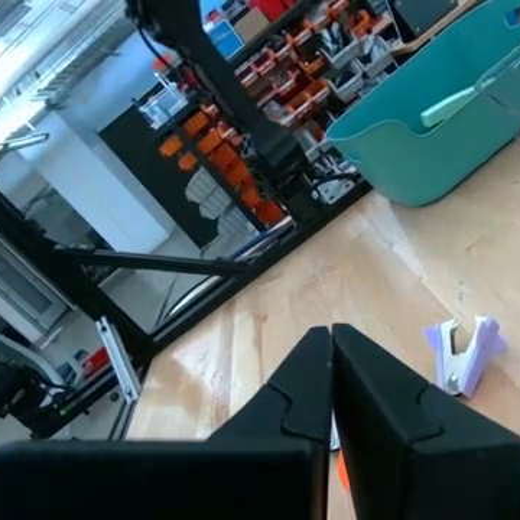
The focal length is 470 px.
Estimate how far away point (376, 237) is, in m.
0.58
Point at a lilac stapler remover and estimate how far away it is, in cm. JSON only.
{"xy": [458, 367], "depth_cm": 30.4}
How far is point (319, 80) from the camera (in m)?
2.27
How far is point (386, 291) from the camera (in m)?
0.47
